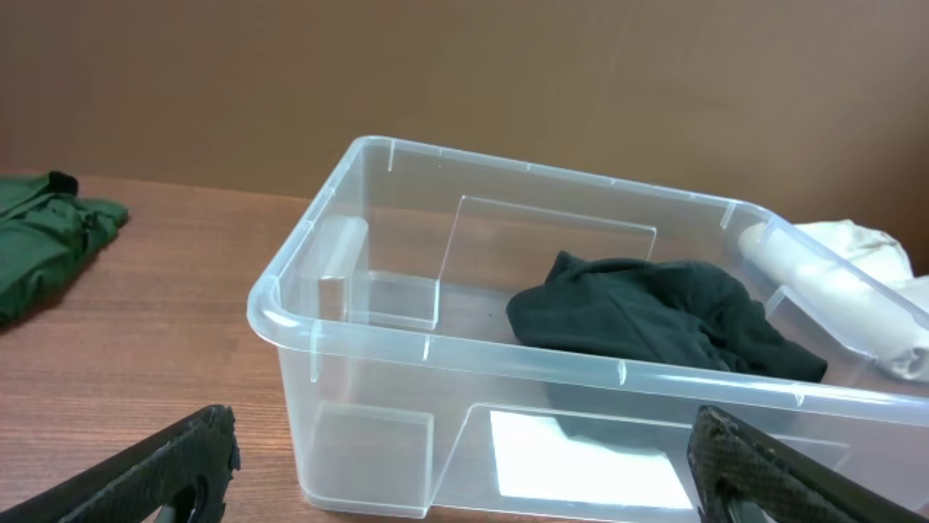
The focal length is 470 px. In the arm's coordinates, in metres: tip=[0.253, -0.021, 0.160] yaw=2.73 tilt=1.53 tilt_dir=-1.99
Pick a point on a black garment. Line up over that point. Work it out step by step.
Black garment: at (653, 311)
Going straight down, the gripper lands: below the picture
Offset right in the picture: about 0.167 m
Offset up in the picture: about 0.237 m
Picture right, in the arm's axes = (cos(yaw), sin(yaw)) = (cos(2.73), sin(2.73)) = (-0.916, 0.400)
Picture up, in the arm's axes = (-sin(yaw), cos(yaw)) = (-0.400, -0.916)
Move = offset right * picture right + offset up * picture up = 0.167 * (-0.916, 0.400) + 0.237 * (-0.400, -0.916) = (-0.248, -0.150) m
Goal = tip + move = (0.253, -0.021) + (-0.248, -0.150) = (0.005, -0.171) m
Distance to move = sqrt((-0.248)^2 + (-0.150)^2) = 0.290 m
Already lined up (within 0.02 m)? 0.290 >= 0.02, so no
